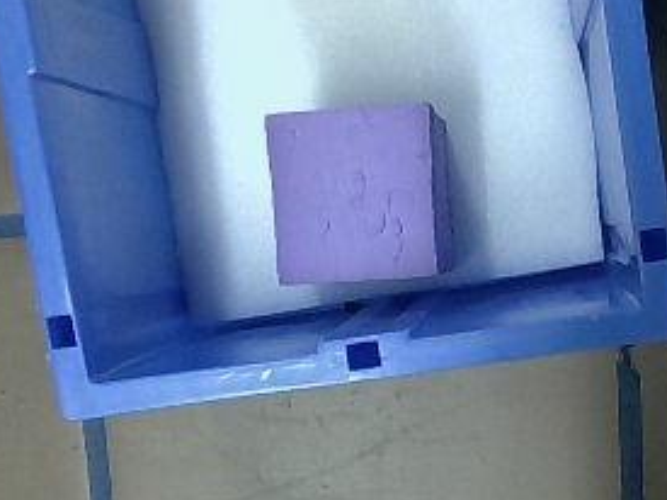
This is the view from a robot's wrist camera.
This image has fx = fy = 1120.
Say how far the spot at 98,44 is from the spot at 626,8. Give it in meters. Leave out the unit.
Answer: 0.191
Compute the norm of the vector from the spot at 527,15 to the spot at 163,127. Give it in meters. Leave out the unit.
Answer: 0.152
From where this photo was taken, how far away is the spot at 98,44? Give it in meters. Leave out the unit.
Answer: 0.424
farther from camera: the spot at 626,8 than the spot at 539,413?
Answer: no
